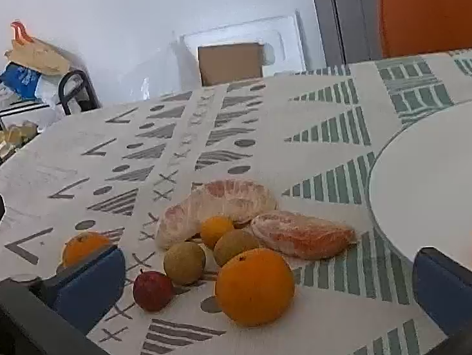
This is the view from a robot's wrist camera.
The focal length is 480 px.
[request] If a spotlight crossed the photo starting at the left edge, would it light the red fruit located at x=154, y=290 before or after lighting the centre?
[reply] before
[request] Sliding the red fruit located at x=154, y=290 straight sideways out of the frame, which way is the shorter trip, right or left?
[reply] left
